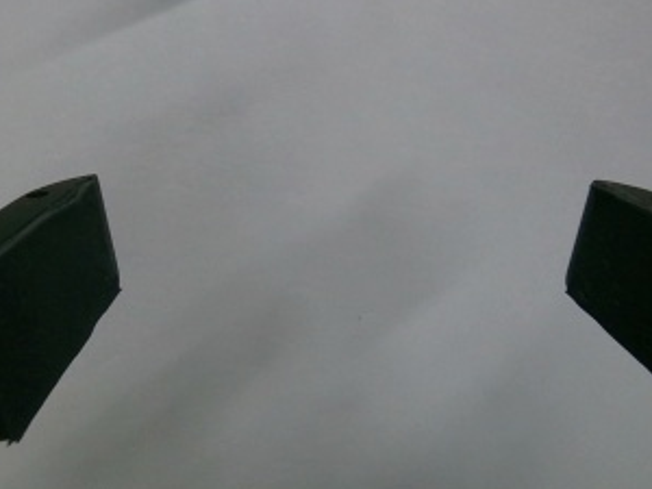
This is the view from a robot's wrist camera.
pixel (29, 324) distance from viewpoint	65 millimetres
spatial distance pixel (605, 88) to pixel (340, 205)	140 millimetres
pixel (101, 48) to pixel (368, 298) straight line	145 millimetres
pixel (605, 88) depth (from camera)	214 millimetres
